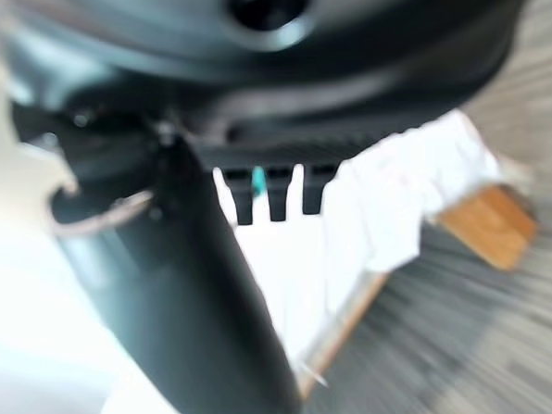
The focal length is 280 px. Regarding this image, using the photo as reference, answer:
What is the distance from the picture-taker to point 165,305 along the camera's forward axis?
0.200ft

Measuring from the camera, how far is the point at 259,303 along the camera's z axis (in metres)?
0.081

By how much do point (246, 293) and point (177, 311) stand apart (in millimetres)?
20

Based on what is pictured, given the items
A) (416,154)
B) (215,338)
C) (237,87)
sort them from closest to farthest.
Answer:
(237,87) → (215,338) → (416,154)

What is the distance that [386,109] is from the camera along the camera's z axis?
0.191 feet

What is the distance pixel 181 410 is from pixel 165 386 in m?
0.012

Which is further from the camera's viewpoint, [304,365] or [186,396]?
[304,365]

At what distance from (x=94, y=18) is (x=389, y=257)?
26.61 inches

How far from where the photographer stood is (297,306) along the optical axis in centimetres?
62.2

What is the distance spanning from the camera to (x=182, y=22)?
0.043 meters

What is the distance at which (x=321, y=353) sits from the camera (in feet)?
2.182

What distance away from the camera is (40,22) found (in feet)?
0.137

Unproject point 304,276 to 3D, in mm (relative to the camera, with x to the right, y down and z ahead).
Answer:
(63, 155, 616)

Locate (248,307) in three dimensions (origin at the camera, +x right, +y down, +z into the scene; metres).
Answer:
(-0.008, 0.028, 0.077)

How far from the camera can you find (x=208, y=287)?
6.7 centimetres

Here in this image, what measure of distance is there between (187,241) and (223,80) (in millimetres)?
34

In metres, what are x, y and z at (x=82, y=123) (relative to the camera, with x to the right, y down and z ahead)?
(-0.036, -0.016, 0.053)

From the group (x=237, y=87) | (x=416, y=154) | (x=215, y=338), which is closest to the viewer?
(x=237, y=87)

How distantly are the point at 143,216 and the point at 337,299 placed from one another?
62.2 cm

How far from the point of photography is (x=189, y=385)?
7.2 centimetres

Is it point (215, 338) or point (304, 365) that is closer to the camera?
point (215, 338)

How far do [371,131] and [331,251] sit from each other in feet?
1.860

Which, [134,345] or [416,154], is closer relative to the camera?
[134,345]
